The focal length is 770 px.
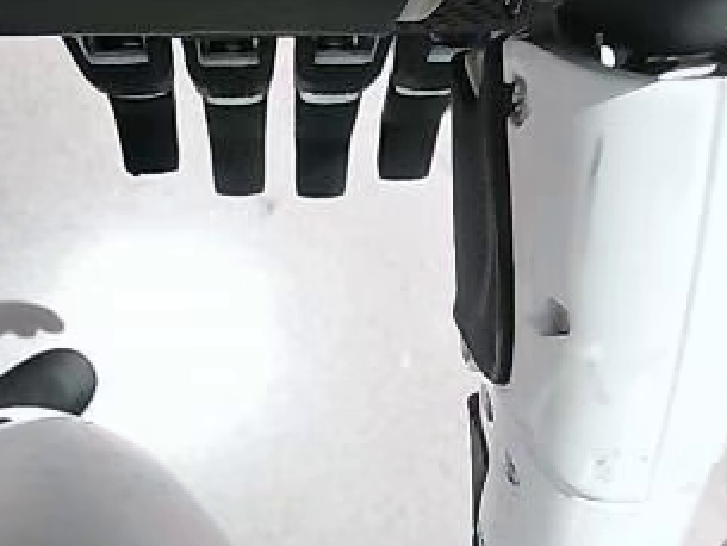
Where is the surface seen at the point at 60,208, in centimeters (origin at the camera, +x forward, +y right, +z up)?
(71.4, -29.0, 6.1)

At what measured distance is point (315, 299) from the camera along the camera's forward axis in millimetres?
796

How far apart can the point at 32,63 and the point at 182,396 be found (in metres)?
0.354

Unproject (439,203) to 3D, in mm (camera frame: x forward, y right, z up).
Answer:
(851, 80, 75)

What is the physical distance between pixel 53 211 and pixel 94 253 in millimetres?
56

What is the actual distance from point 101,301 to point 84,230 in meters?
0.071

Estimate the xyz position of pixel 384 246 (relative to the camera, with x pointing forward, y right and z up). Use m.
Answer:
(0.826, 0.020, 0.028)

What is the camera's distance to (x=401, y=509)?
2.675 ft

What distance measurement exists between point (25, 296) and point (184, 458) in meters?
0.216

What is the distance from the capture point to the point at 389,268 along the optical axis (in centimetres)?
82.6

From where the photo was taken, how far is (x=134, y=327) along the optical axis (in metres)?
0.733

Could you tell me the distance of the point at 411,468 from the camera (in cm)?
82.1

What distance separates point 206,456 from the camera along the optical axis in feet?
2.461

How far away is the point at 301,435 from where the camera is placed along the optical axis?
78.3cm

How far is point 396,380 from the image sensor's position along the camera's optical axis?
820 millimetres

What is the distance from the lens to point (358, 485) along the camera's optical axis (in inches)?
31.56
